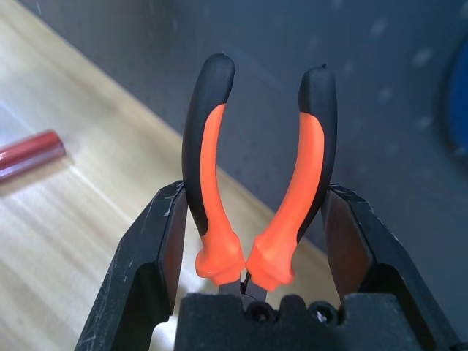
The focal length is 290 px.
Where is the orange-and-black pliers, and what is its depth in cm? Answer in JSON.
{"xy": [220, 262], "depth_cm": 11.4}
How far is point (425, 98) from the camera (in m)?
0.145
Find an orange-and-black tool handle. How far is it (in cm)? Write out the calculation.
Location: (268, 262)
Endpoints: (267, 289), (332, 74)
Apparent size = sqrt((332 - 267)^2 + (289 - 74)^2) = 225 px
Real size: about 8.6 cm
Distance from the camera = focal length * real size / apparent size = 290 * 8.6 / 225 = 11.1 cm
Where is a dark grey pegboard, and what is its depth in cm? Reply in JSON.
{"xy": [389, 50], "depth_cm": 14.2}
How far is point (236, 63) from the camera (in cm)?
20.1
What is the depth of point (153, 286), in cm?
8.2
